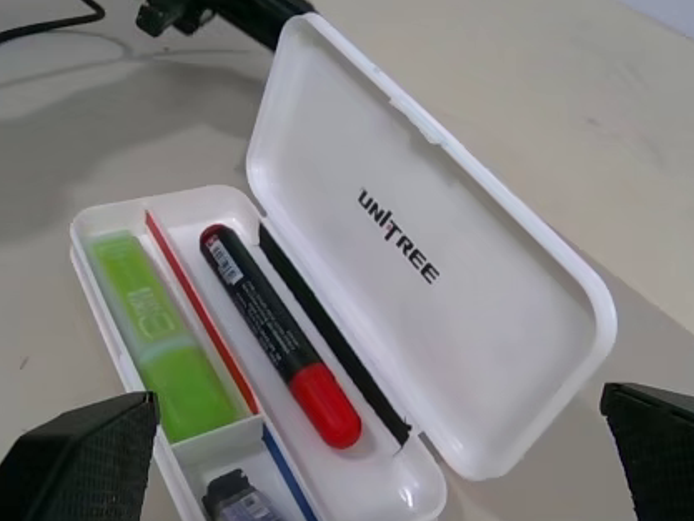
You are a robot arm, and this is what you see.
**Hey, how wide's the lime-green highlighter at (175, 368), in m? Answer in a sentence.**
The true width of the lime-green highlighter at (175, 368) is 0.025 m.

